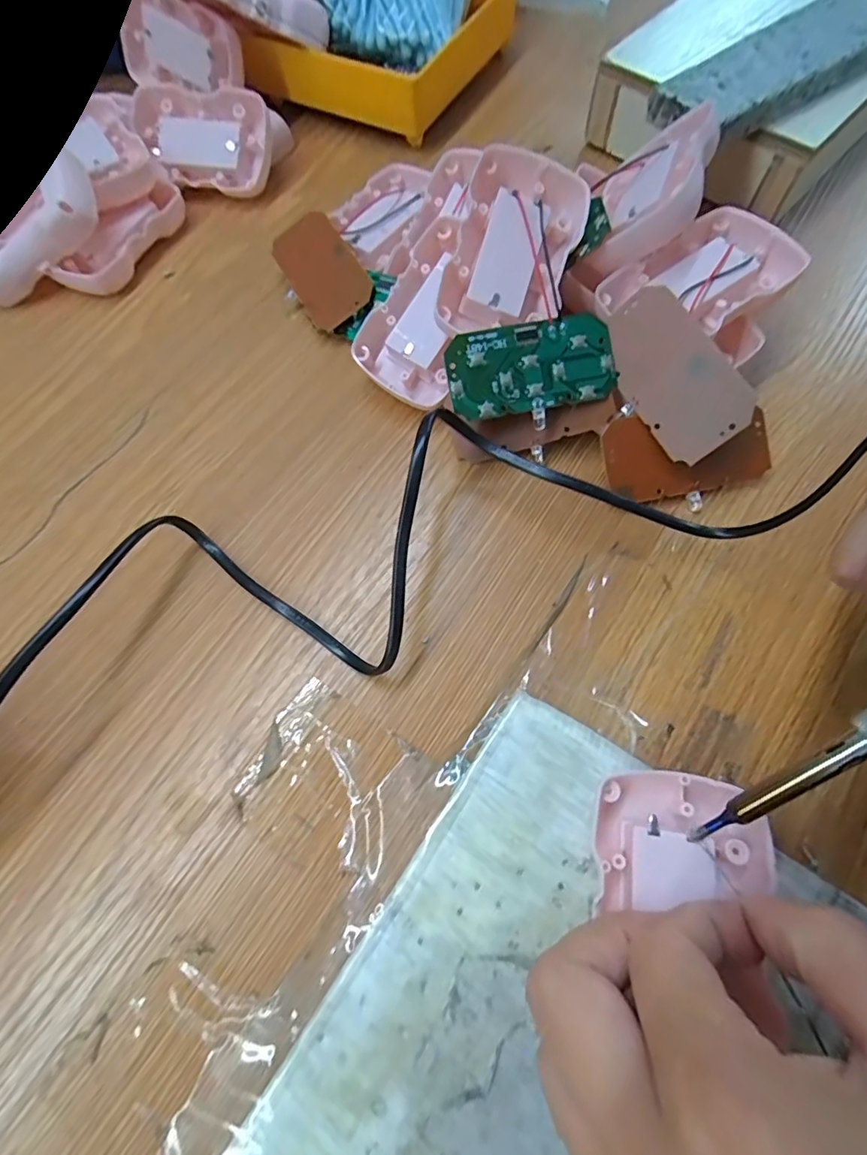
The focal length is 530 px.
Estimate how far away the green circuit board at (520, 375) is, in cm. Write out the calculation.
Edges: (447, 381), (612, 354)
Physical size ~ 7.4 cm
Size in the image = sqrt((612 - 447)**2 + (381 - 354)**2) = 167 px
Depth = focal length * physical size / size in the image = 530 * 7.4 / 167 = 23.5 cm
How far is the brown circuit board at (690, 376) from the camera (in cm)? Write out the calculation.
Edges: (620, 305), (728, 441)
Physical size ~ 7.4 cm
Size in the image = sqrt((728 - 620)**2 + (441 - 305)**2) = 174 px
Depth = focal length * physical size / size in the image = 530 * 7.4 / 174 = 22.5 cm
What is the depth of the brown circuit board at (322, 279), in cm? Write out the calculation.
Edges: (292, 224), (352, 317)
Physical size ~ 6.0 cm
Size in the image = sqrt((352 - 292)**2 + (317 - 224)**2) = 111 px
Depth = focal length * physical size / size in the image = 530 * 6.0 / 111 = 28.6 cm
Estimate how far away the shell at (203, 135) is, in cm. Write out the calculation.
Edges: (135, 131), (271, 131)
Physical size ~ 8.4 cm
Size in the image = 271 - 135 = 136 px
Depth = focal length * physical size / size in the image = 530 * 8.4 / 136 = 32.7 cm
